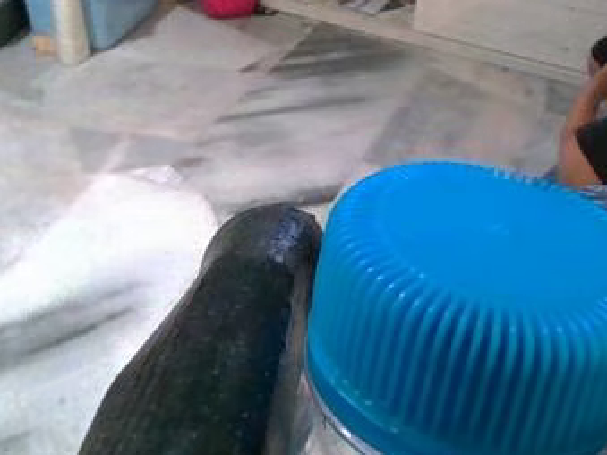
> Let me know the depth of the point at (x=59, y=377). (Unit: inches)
39.5
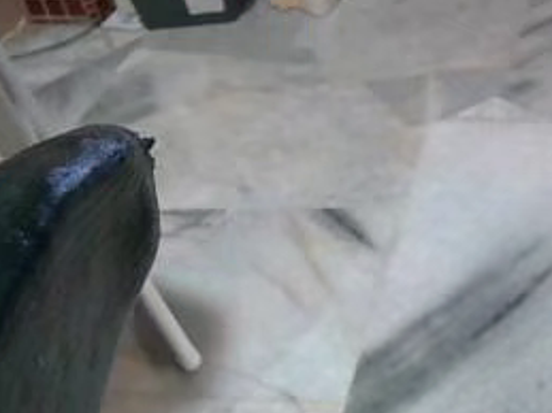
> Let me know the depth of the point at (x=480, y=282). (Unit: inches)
41.4
